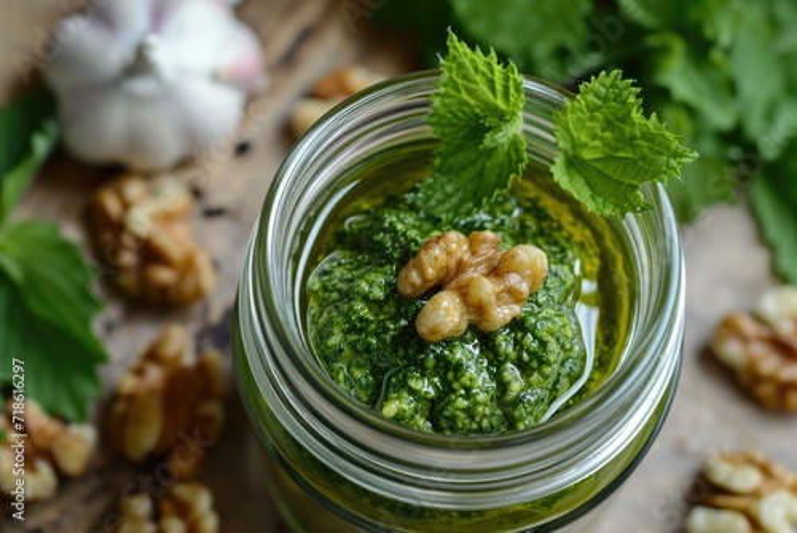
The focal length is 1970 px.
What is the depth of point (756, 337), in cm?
49.8
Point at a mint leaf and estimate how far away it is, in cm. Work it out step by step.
Location: (474, 133)
Opposite edges: (459, 216), (491, 51)
Span in the image = √((491 − 459)² + (216 − 51)²) = 168 px
Physical span ≈ 3.4 cm
Depth = focal length × physical span ÷ span in the image = 1970 × 3.4 ÷ 168 = 39.9 cm
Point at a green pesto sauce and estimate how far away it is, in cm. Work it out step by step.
Location: (472, 358)
Opposite edges: (306, 313), (625, 313)
Span in the image = 625 − 306 = 319 px
Physical span ≈ 6.5 cm
Depth = focal length × physical span ÷ span in the image = 1970 × 6.5 ÷ 319 = 40.1 cm
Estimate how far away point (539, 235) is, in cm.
42.3
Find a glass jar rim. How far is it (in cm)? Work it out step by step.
Location: (459, 447)
Opposite edges: (252, 275), (654, 380)
Span in the image = √((654 − 252)² + (380 − 275)²) = 415 px
Physical span ≈ 8.0 cm
Depth = focal length × physical span ÷ span in the image = 1970 × 8.0 ÷ 415 = 38.0 cm
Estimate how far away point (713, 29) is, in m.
0.51
